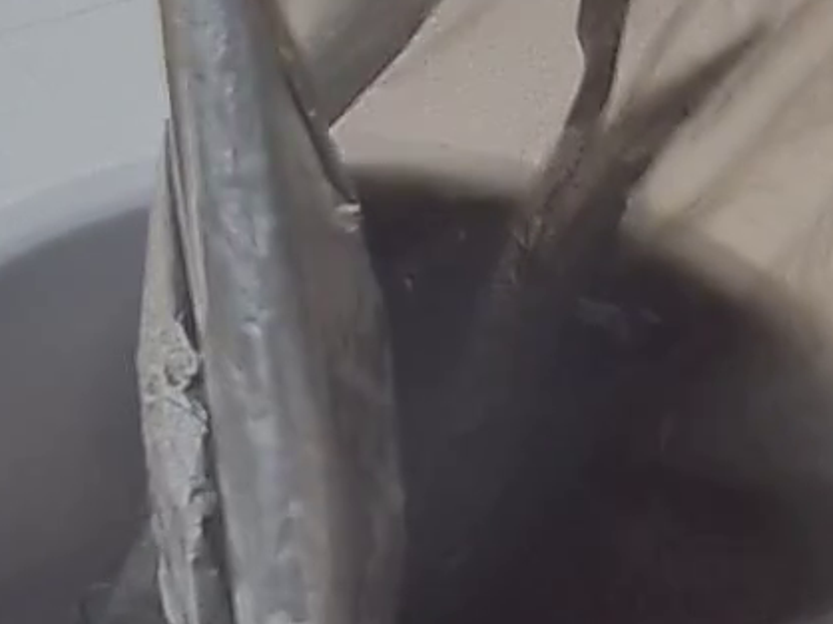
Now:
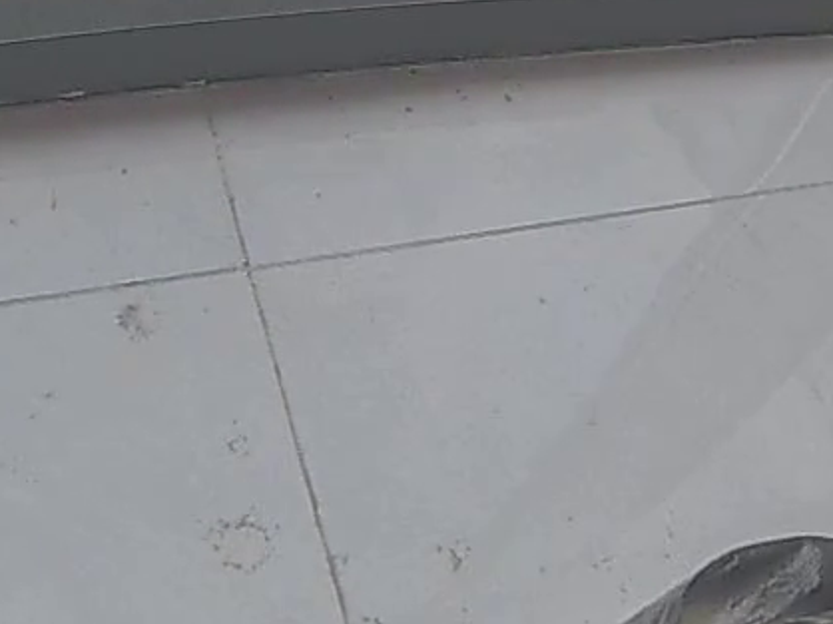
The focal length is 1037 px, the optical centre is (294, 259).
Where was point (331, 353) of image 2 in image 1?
out of view
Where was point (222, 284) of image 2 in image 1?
out of view
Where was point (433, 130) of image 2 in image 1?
out of view
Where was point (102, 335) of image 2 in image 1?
out of view
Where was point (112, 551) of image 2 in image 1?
out of view
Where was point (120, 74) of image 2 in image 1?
out of view
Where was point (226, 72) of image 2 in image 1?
out of view
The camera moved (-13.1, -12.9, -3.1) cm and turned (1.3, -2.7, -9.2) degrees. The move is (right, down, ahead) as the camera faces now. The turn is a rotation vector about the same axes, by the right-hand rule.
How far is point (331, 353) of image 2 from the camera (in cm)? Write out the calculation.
Match in image 1: out of view, so can't triangulate
Estimated depth ~ 54.1 cm
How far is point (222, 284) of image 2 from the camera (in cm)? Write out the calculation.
Match in image 1: out of view, so can't triangulate
Estimated depth ~ 55.9 cm
